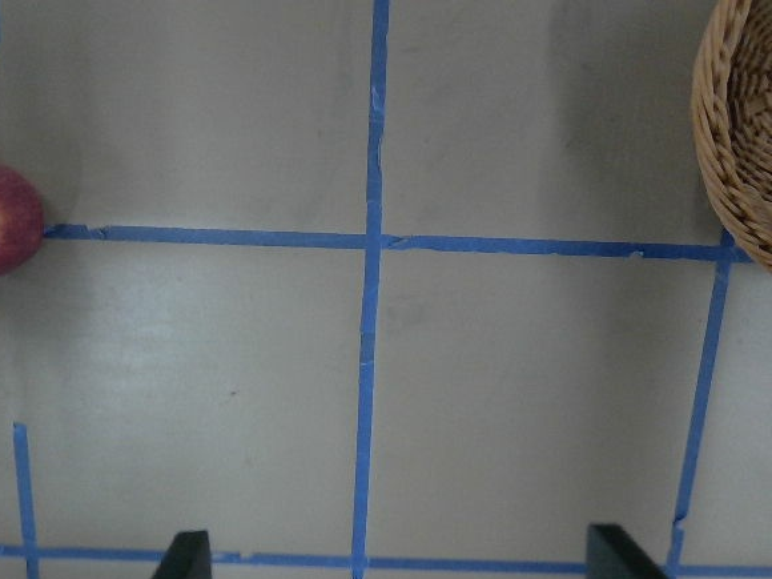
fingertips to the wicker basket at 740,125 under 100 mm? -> No
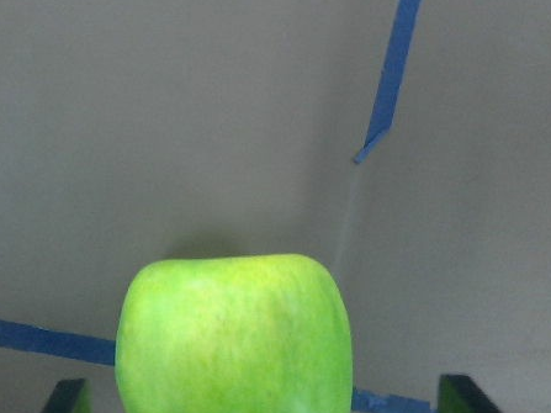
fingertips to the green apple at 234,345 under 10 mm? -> No
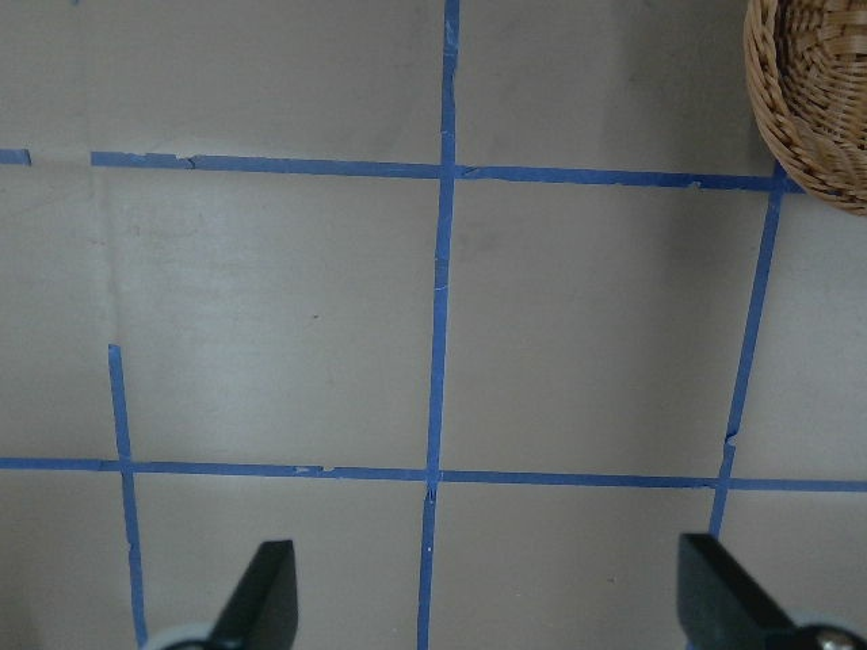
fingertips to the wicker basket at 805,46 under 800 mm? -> Yes
